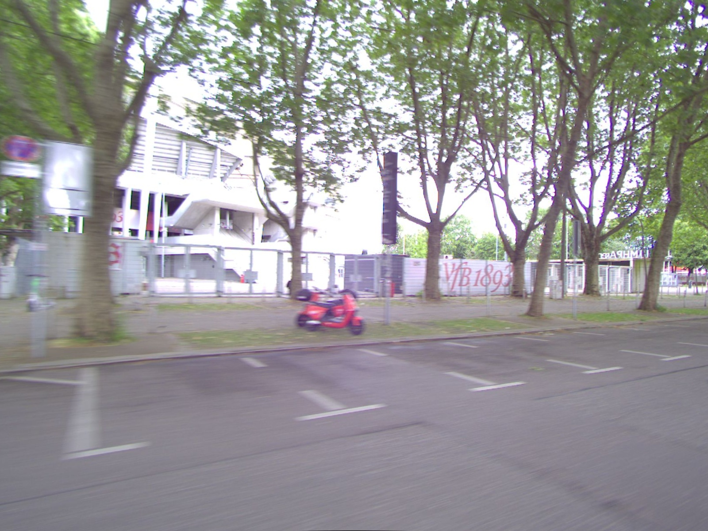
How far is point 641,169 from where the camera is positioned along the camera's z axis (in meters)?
28.4

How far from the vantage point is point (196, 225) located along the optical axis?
63588 millimetres

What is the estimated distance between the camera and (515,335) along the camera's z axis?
37.2ft

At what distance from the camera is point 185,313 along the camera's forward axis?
13.7m

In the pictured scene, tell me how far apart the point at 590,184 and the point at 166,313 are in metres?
28.8

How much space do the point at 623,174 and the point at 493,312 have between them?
2164cm

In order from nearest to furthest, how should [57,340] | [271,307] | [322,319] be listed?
[57,340] → [322,319] → [271,307]

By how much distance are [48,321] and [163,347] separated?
17.1 ft

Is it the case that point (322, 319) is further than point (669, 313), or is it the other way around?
point (669, 313)

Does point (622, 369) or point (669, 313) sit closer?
point (622, 369)

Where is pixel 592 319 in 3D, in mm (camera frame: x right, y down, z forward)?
(8220, 1803, 14955)

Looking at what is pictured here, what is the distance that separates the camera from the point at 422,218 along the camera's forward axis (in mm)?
22826

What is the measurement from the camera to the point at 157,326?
1110 cm

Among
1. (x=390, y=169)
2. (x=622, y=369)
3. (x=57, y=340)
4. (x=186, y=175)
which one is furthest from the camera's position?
(x=186, y=175)

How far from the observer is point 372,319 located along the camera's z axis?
526 inches

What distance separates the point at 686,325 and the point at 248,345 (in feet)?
43.4

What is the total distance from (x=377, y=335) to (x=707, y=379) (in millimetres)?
6260

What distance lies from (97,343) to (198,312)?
585 cm

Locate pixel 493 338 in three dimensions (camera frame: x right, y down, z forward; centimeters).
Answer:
(341, 173, 1062)

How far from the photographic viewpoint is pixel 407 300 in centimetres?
2011

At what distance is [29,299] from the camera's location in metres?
17.1

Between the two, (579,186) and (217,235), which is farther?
(217,235)

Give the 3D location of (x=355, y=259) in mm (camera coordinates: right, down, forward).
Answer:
(101, -323, 26866)
